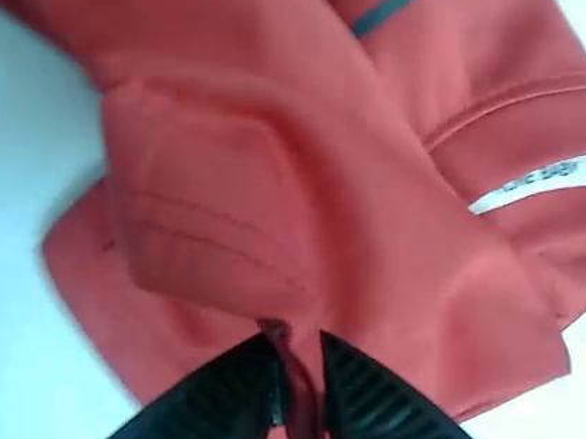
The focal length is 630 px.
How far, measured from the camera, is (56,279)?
16.8cm

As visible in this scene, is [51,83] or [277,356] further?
[51,83]

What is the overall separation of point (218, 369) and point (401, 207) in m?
0.063

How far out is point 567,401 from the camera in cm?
19.4

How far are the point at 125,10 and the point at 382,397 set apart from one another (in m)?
0.103

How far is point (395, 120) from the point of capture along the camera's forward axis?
0.160m

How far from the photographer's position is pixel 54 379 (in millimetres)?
173

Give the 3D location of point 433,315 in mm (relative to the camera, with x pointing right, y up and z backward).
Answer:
(36, -25, -161)

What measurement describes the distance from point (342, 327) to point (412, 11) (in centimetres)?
8.2

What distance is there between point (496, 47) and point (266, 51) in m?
0.062

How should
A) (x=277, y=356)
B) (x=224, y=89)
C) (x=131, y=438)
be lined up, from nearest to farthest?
(x=131, y=438) < (x=277, y=356) < (x=224, y=89)

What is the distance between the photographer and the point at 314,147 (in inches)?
5.97

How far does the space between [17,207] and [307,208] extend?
7.5cm

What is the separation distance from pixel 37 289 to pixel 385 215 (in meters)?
0.093

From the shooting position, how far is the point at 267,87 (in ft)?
0.494

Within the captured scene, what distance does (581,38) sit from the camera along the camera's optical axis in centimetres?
18.3

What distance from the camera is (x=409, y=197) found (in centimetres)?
15.7

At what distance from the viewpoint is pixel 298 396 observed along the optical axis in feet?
0.409

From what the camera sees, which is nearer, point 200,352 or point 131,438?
point 131,438

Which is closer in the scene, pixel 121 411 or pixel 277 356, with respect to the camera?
pixel 277 356

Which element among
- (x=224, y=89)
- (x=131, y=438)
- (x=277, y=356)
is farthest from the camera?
(x=224, y=89)

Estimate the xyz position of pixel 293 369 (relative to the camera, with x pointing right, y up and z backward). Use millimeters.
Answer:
(0, -30, -124)

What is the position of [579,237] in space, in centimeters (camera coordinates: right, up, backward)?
(8.1, -0.5, -17.5)
